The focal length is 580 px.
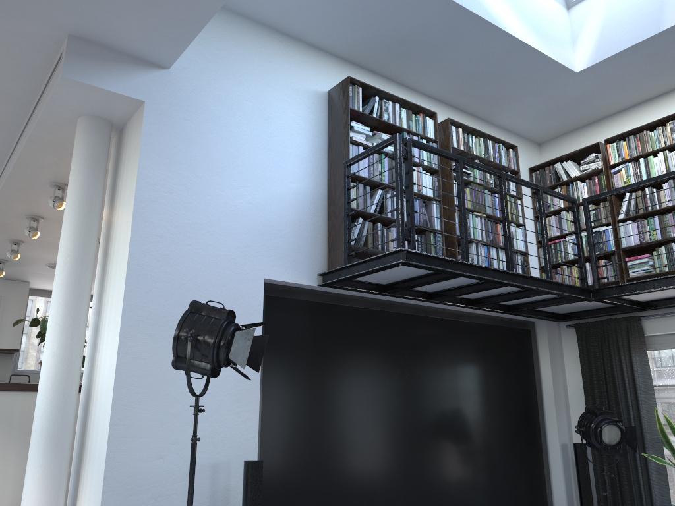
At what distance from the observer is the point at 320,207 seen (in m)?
4.67

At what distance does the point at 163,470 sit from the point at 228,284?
1.22m

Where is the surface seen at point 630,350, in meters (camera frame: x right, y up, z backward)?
(2.78, -1.15, -5.55)

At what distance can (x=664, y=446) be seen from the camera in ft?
17.2

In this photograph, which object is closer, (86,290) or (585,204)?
(86,290)

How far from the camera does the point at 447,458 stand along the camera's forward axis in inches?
197

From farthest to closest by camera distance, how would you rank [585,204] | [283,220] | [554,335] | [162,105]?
[554,335], [585,204], [283,220], [162,105]

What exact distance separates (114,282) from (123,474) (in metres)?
1.17

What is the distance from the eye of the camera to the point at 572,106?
19.8 ft

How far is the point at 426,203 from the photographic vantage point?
514cm

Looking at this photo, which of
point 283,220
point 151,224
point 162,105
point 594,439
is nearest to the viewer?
point 151,224

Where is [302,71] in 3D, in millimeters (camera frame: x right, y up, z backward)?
(-291, 1330, -4913)

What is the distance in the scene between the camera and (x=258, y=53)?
4.67 meters

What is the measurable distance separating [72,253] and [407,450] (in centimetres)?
298

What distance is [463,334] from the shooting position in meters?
5.49

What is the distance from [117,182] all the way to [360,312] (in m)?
2.14

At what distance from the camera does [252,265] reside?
417 cm

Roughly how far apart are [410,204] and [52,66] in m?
2.69

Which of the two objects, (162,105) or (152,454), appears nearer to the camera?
(152,454)

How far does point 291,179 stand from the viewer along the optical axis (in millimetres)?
4559

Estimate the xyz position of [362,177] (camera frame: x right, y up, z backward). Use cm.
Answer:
(20, 41, -462)

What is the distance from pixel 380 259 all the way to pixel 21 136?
3.23 meters

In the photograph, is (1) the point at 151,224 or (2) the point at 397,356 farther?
(2) the point at 397,356
